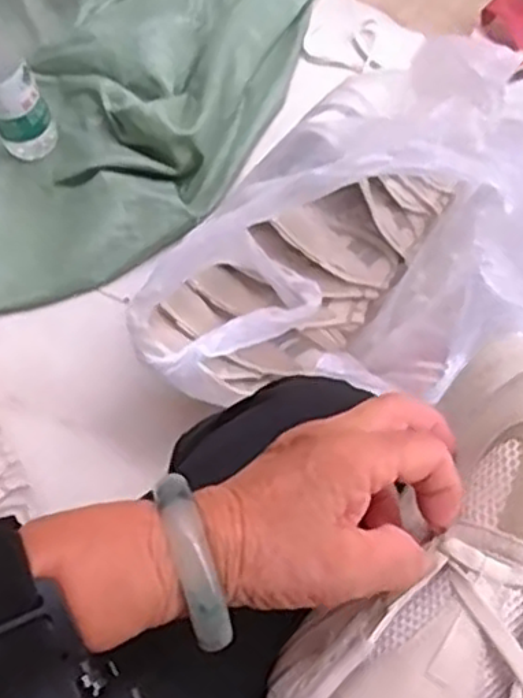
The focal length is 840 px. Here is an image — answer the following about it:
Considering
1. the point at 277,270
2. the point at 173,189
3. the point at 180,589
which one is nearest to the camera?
the point at 180,589

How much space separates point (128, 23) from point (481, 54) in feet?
1.77

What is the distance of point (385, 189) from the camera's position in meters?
0.80

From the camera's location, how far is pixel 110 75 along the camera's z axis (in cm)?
98.0

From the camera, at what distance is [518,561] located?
33.5 cm

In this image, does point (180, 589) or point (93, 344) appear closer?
point (180, 589)

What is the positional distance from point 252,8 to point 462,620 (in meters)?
0.84

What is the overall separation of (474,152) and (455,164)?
1.4cm

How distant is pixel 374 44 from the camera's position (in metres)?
1.04

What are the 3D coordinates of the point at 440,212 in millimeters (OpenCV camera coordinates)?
(185, -138, 885)

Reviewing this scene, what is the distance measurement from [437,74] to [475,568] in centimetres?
38.0

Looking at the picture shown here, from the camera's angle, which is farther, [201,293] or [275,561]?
[201,293]

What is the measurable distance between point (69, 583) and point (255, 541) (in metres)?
0.06

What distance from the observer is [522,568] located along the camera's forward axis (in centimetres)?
33.4

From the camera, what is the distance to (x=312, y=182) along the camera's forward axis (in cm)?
61.2

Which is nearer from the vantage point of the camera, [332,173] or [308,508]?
[308,508]

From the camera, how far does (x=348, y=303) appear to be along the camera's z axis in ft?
2.69

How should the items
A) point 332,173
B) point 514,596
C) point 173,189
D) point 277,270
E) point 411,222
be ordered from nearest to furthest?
point 514,596, point 332,173, point 277,270, point 411,222, point 173,189

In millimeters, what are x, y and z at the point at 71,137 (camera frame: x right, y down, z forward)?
(-213, -235, 1001)

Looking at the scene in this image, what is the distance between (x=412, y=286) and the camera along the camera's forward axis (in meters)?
0.89

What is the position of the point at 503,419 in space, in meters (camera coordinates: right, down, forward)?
(0.103, 0.030, 0.353)

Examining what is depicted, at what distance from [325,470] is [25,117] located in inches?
30.39

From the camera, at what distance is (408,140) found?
0.59 meters
